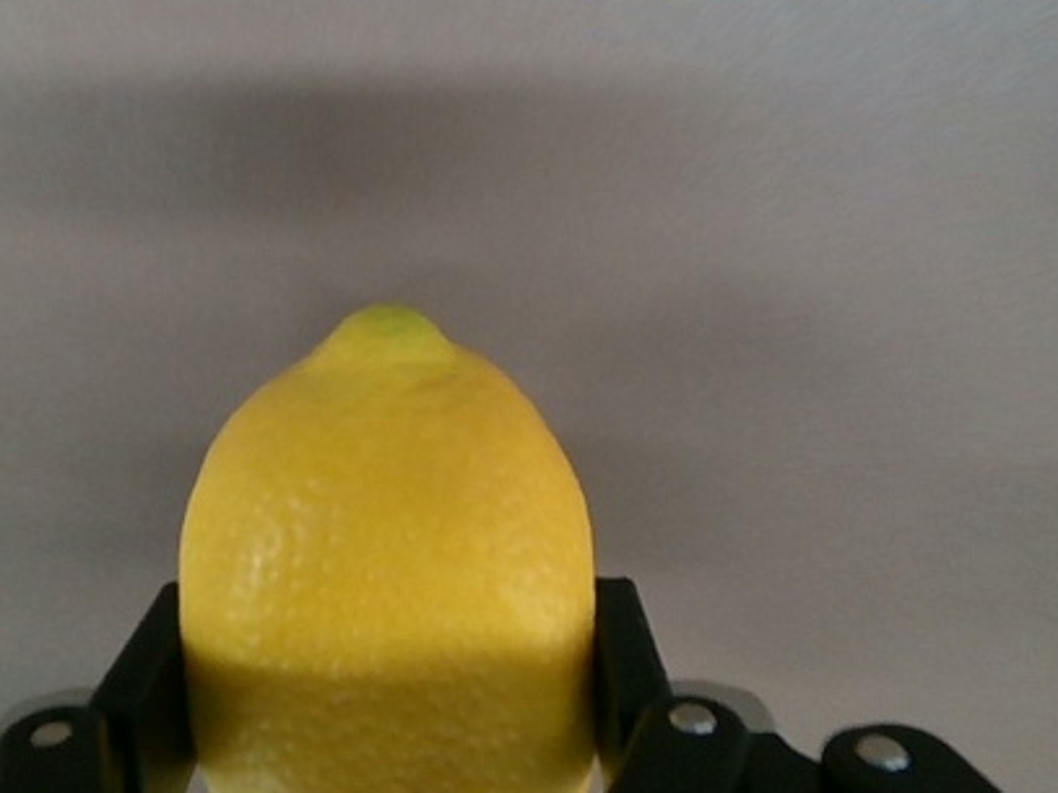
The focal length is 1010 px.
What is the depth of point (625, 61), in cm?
21.3
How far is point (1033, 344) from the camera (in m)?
0.215
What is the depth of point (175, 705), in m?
0.134
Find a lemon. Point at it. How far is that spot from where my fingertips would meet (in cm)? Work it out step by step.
Where the fingertips would meet: pixel (397, 625), depth ≈ 16.4 cm
Lemon: pixel (391, 568), depth ≈ 13.5 cm
Ahead = object depth - fingertip depth = 13.5 - 16.4 = -2.9 cm
Right of the fingertips ≈ 0.1 cm
Down from the fingertips ≈ -1.8 cm
Straight-line distance = √(ahead² + right² + down²) = √((-2.9)² + 0.1² + (-1.8)²) = 3.4 cm
